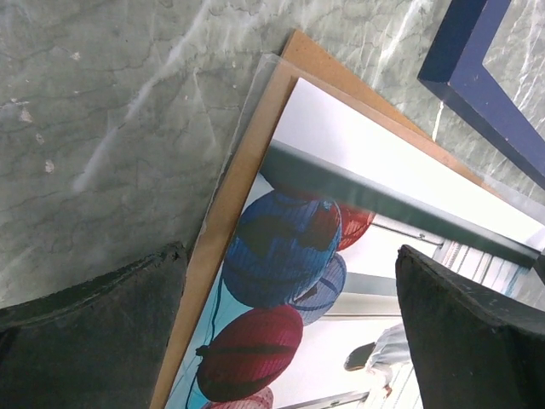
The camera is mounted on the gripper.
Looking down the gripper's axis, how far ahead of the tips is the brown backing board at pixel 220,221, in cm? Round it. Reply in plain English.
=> The forward distance from the fingertips along the gripper's pointing direction to the brown backing board at pixel 220,221 is 1 centimetre.
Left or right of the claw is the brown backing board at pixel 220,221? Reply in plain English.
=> To line up with the brown backing board at pixel 220,221, the gripper must shift left.
